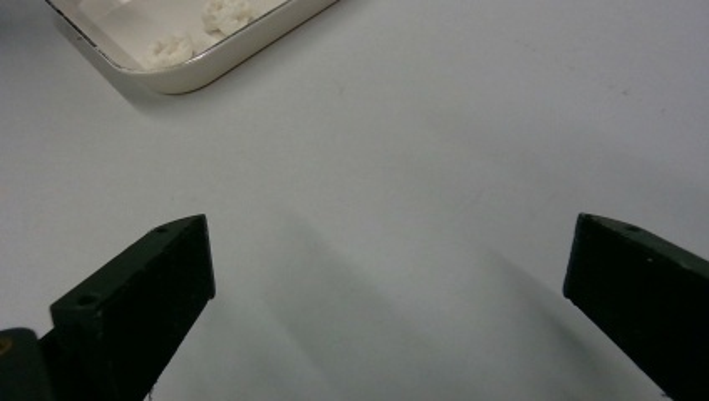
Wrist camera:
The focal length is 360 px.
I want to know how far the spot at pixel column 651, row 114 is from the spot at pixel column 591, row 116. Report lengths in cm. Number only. 2.2
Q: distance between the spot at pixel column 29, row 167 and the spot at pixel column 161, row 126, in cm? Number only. 5.7
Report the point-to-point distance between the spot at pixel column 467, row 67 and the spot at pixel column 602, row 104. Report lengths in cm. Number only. 5.6
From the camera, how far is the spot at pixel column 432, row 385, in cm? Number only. 9.8
